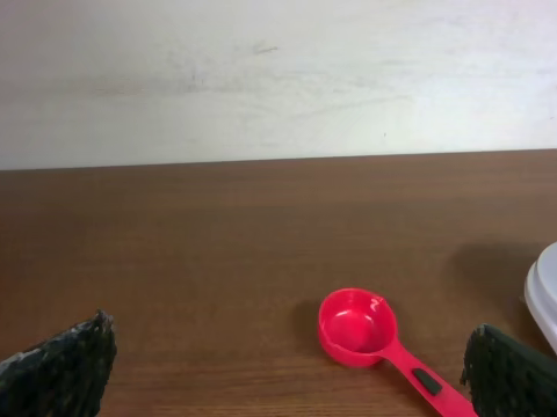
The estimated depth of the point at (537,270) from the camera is 29.9 cm.
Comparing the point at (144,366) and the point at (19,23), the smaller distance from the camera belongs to the point at (144,366).
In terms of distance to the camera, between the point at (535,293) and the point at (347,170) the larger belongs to the point at (347,170).
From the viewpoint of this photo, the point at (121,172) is 62.6 cm away.
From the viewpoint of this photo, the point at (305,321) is 32.1 cm away.
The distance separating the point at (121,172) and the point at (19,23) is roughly 24.6 cm.
